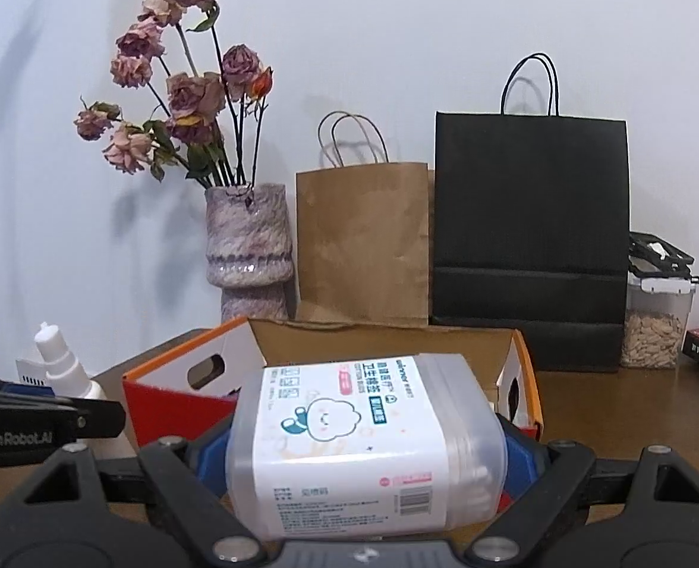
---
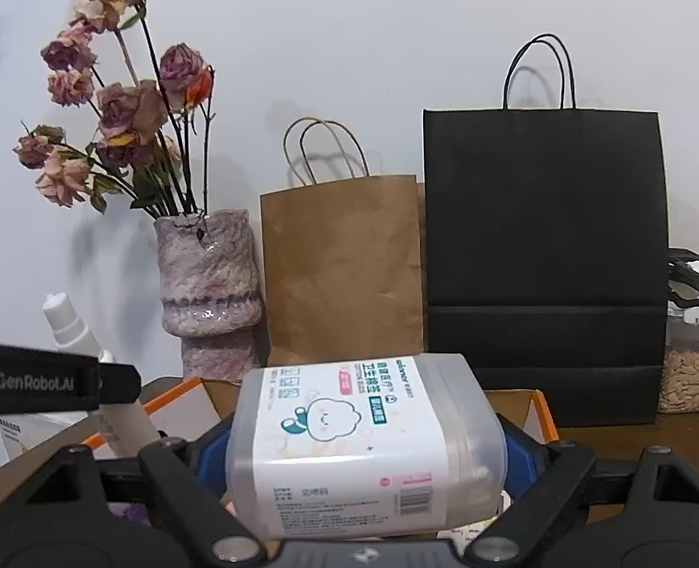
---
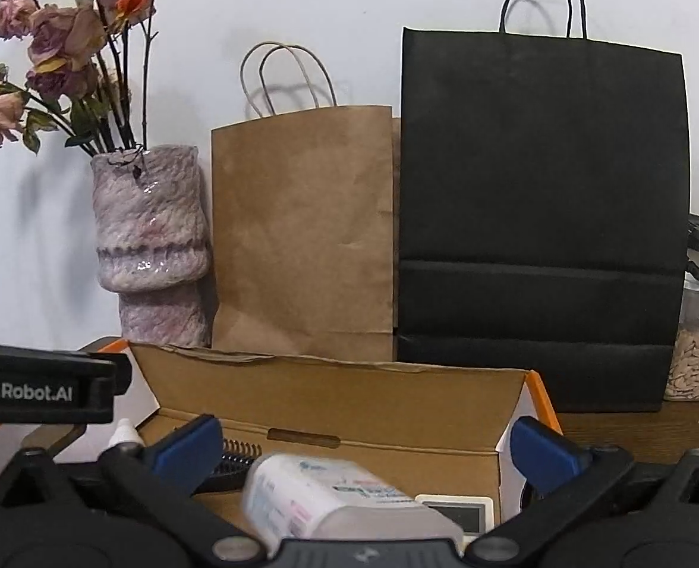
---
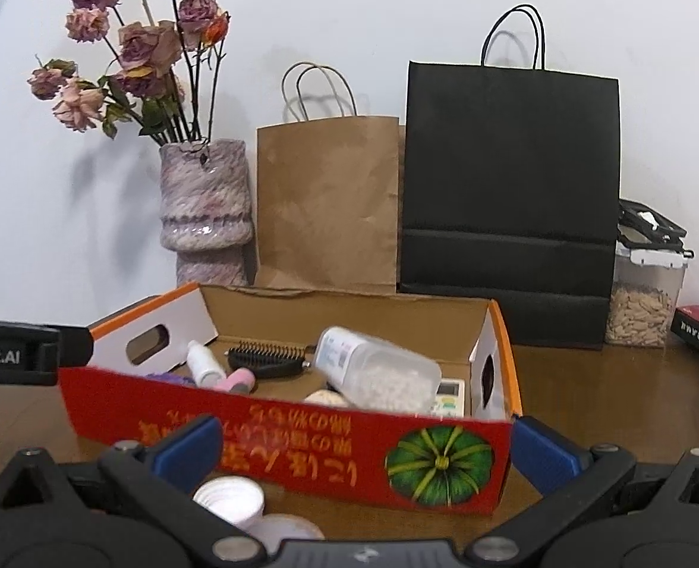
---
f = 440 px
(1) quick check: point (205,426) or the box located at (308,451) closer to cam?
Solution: point (205,426)
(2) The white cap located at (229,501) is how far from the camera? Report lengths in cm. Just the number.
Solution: 22.0
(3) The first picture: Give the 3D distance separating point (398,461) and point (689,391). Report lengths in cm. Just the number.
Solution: 50.4
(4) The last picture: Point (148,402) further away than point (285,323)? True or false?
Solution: False.
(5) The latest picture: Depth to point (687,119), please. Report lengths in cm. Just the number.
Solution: 46.9
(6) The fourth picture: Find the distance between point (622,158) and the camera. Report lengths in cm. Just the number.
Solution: 51.3
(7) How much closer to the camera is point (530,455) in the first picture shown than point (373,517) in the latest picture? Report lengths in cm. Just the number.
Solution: 13.0
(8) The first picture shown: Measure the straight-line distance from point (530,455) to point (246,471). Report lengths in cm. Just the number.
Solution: 7.3
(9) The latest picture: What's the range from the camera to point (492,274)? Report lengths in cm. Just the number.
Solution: 48.5
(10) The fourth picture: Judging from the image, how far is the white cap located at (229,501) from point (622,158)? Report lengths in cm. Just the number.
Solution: 61.3
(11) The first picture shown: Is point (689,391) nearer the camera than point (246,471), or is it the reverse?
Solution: point (246,471)
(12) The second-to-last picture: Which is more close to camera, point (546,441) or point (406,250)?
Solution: point (546,441)
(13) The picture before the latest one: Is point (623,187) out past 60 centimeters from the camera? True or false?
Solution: False.
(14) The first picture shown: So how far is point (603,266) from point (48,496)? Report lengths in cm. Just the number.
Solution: 56.2
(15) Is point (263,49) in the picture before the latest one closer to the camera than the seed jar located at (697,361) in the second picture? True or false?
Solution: False.
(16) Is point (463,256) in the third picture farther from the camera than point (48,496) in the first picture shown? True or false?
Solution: True.
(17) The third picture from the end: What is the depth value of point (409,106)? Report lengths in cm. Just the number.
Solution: 51.8
